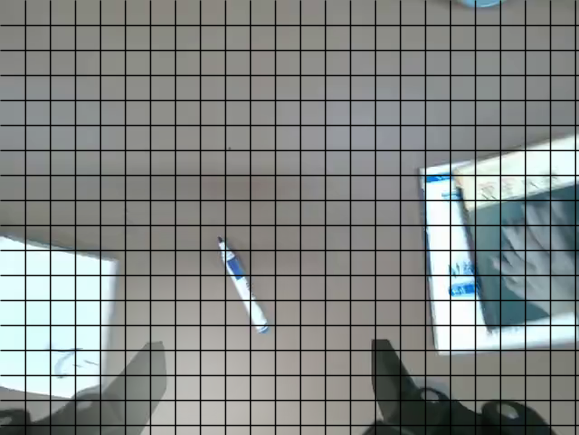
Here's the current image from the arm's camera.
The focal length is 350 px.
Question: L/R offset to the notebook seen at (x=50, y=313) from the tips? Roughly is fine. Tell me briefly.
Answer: Just about 31 cm left.

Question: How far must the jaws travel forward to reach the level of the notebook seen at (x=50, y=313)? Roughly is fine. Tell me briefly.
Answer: About 29 cm along the axis.

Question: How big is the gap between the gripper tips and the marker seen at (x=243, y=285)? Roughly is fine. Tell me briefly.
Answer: The fingertips are 29 cm from the marker seen at (x=243, y=285).

